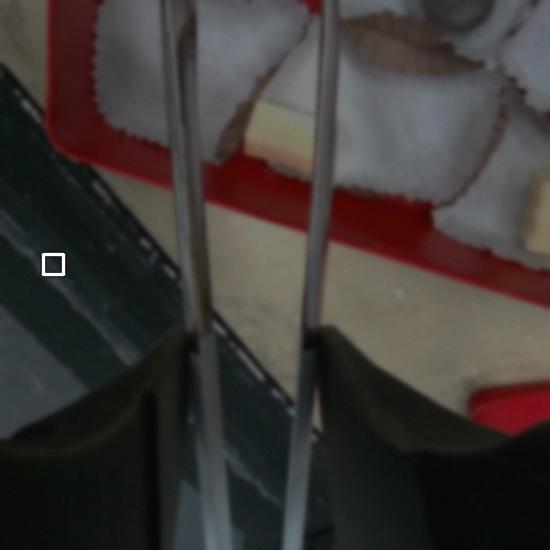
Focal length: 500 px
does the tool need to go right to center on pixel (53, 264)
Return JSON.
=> {"estimate": false}
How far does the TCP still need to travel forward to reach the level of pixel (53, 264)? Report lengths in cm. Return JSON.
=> {"estimate_cm": 11}
